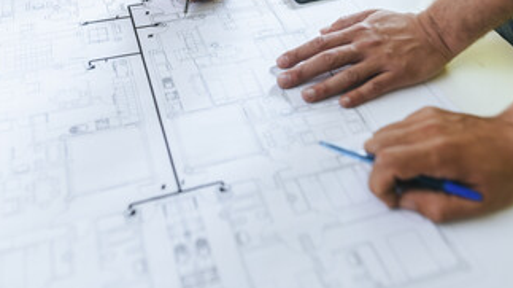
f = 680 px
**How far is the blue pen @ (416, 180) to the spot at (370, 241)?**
approximately 2.6 inches

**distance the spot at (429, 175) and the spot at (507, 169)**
approximately 2.6 inches

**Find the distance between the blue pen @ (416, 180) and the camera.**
approximately 22.6 inches

